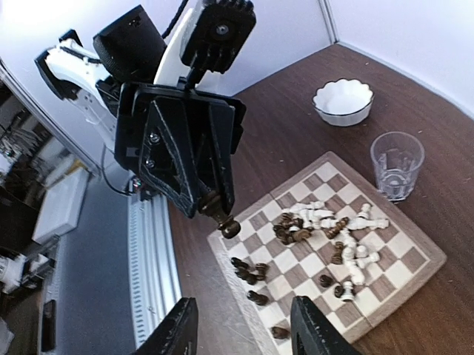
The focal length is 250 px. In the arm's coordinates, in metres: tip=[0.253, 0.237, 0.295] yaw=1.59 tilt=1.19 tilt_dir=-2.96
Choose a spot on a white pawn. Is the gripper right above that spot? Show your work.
White pawn: at (348, 296)
Spot straight below the gripper: (322, 341)
Error right in the image ≈ 0.045 m
Error up in the image ≈ 0.052 m
Image right, in the arm's axes = (cos(yaw), sin(yaw)) = (cos(1.59), sin(1.59)) = (-0.019, 1.000)
Image up, in the arm's axes = (-sin(yaw), cos(yaw)) = (-1.000, -0.019)
Move = error right × image right + error up × image up = 0.045 × (-0.019, 1.000) + 0.052 × (-1.000, -0.019) = (-0.053, 0.044) m
Target = tip + move = (0.253, 0.237) + (-0.053, 0.044) = (0.200, 0.281) m
Length of the move = √((-0.053)² + 0.044²) = 0.069 m
Lined up (within 0.02 m)? 0.069 ≥ 0.02, so no
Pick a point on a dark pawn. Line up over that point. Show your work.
Dark pawn: at (261, 299)
Spot straight below the gripper: (322, 341)
Error right in the image ≈ -0.076 m
Error up in the image ≈ 0.069 m
Image right, in the arm's axes = (cos(yaw), sin(yaw)) = (cos(1.59), sin(1.59)) = (-0.019, 1.000)
Image up, in the arm's axes = (-sin(yaw), cos(yaw)) = (-1.000, -0.019)
Move = error right × image right + error up × image up = -0.076 × (-0.019, 1.000) + 0.069 × (-1.000, -0.019) = (-0.068, -0.077) m
Target = tip + move = (0.253, 0.237) + (-0.068, -0.077) = (0.185, 0.160) m
Length of the move = √((-0.068)² + (-0.077)²) = 0.103 m
Lined up before the move (within 0.02 m)? 0.103 ≥ 0.02, so no
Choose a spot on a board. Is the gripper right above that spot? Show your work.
Board: at (410, 257)
Spot straight below the gripper: (322, 341)
Error right in the image ≈ 0.145 m
Error up in the image ≈ 0.085 m
Image right, in the arm's axes = (cos(yaw), sin(yaw)) = (cos(1.59), sin(1.59)) = (-0.019, 1.000)
Image up, in the arm's axes = (-sin(yaw), cos(yaw)) = (-1.000, -0.019)
Move = error right × image right + error up × image up = 0.145 × (-0.019, 1.000) + 0.085 × (-1.000, -0.019) = (-0.088, 0.143) m
Target = tip + move = (0.253, 0.237) + (-0.088, 0.143) = (0.165, 0.380) m
Length of the move = √((-0.088)² + 0.143²) = 0.168 m
Lined up (within 0.02 m)? 0.168 ≥ 0.02, so no
